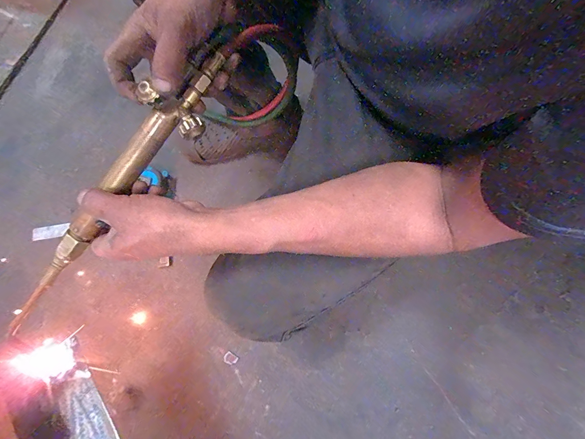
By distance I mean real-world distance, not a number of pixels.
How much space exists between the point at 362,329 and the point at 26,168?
82.7 cm

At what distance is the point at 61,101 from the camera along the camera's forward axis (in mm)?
741

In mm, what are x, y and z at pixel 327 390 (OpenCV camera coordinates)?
(61, 306, 552)

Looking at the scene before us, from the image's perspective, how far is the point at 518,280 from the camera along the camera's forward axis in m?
0.60

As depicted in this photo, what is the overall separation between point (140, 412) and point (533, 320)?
0.75m

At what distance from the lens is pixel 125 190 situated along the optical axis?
0.31 metres

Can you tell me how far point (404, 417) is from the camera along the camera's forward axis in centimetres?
55.1

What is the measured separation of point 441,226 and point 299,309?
0.17 meters

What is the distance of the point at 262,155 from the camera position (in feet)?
2.18

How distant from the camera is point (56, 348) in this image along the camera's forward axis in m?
0.37

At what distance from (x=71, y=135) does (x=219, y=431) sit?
2.396 feet

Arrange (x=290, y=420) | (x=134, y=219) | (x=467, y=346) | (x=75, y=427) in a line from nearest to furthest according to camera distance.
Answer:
(x=134, y=219) < (x=75, y=427) < (x=290, y=420) < (x=467, y=346)

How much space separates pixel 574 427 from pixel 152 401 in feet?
2.45

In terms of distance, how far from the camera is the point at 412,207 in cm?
27.2

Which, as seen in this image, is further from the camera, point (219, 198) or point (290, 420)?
point (219, 198)

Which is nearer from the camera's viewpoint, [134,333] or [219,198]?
[134,333]

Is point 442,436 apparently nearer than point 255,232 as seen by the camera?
No

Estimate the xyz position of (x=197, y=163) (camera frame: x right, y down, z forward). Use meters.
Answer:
(-0.220, -0.128, 0.677)

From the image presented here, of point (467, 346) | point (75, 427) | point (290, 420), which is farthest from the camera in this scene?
point (467, 346)

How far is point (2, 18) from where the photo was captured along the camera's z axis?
80.5 cm

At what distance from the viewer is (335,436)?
53.2 centimetres

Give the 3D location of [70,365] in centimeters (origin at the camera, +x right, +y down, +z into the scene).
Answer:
(-28.2, 18.4, 36.9)

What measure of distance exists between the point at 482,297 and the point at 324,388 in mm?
348
